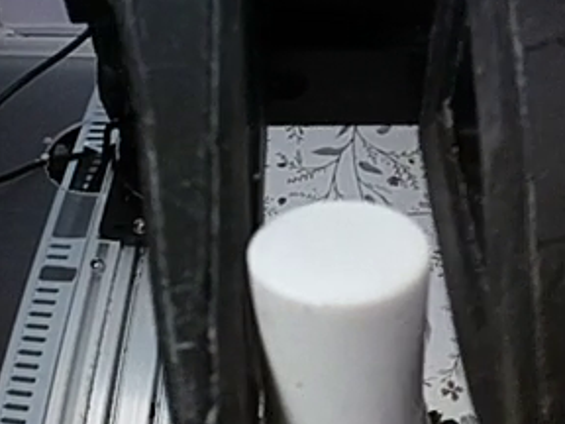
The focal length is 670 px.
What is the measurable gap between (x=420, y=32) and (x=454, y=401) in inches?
14.74

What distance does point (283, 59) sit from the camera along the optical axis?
116mm

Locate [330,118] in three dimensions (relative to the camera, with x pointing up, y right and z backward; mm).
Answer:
(18, 9, -125)

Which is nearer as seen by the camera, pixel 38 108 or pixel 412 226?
pixel 412 226

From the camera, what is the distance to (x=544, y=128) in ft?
0.190

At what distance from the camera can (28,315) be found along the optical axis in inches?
18.57

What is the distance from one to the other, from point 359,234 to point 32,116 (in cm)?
62.9

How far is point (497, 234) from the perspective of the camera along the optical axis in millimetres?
60

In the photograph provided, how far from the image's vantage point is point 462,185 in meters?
0.092

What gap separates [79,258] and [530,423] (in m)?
0.494

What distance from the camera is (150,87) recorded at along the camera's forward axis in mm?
60

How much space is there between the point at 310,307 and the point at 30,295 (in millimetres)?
477

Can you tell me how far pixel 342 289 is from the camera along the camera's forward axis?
5.3cm

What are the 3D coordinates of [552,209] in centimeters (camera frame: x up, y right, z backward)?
(0.0, 2.4, -5.6)

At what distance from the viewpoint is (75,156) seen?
592mm

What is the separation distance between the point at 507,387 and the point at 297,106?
78 mm

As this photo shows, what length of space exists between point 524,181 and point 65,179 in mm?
558

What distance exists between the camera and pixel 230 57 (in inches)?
2.40

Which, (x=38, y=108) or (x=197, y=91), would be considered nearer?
(x=197, y=91)

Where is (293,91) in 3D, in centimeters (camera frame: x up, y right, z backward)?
(2.2, 0.2, -12.1)
